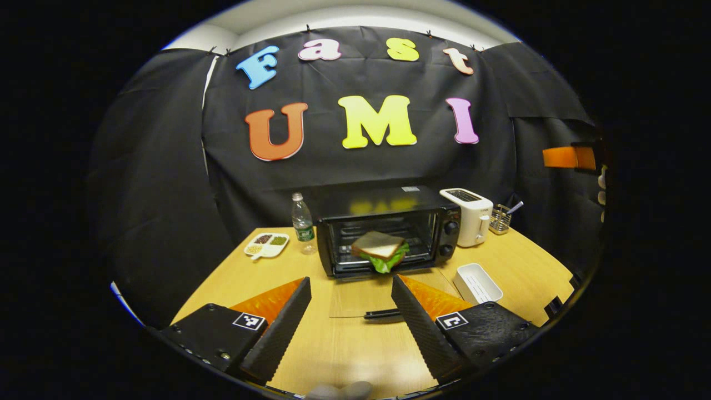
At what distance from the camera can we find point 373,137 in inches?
28.29

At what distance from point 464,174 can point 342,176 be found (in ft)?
1.953

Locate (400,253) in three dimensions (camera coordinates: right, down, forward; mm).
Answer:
(112, 133, 392)

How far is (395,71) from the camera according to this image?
62.7cm

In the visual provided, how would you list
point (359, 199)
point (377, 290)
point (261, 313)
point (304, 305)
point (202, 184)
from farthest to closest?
point (202, 184) → point (359, 199) → point (377, 290) → point (304, 305) → point (261, 313)

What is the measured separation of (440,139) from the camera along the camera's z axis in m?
0.705

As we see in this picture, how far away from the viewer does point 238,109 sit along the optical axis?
0.608 m

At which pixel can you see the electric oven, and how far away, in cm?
(385, 201), 41.5 cm

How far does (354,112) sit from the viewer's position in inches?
26.85

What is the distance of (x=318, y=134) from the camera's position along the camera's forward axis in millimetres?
697

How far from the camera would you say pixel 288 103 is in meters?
0.642

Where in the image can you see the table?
(344, 350)

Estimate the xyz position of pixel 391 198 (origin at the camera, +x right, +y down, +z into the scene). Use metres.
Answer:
(0.096, -0.013, 0.436)

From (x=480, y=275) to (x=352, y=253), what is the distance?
1.072 feet

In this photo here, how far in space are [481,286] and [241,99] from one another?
1.192 m

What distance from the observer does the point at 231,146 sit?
0.656 meters

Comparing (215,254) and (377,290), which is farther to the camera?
(215,254)

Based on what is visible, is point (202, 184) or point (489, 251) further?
point (202, 184)

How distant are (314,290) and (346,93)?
2.793 feet
